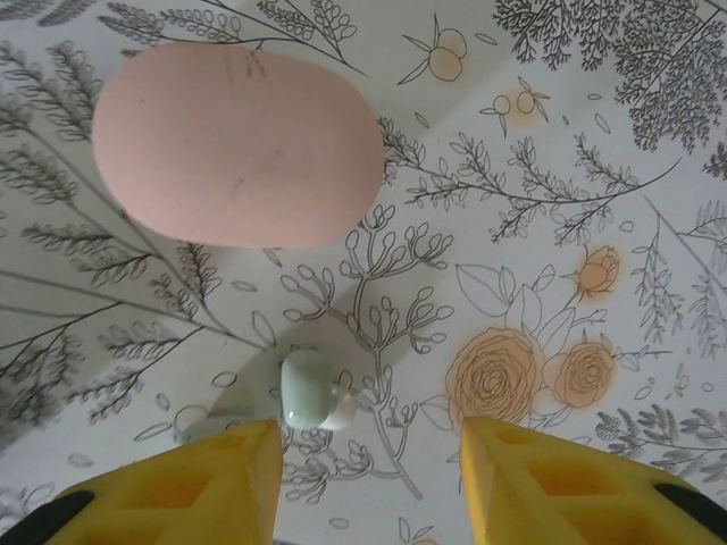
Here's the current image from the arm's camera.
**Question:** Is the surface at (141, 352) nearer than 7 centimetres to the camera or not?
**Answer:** nope

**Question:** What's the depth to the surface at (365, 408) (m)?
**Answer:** About 0.137 metres from the camera.

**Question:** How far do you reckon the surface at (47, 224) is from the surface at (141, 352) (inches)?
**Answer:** Approximately 1.5 inches.

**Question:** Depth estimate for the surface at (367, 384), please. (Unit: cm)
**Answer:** Close to 13.6 centimetres.

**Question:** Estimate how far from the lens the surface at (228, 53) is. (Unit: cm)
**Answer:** That's 8.7 centimetres.

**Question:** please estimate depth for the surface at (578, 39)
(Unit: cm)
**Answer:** Its depth is about 14.4 centimetres.

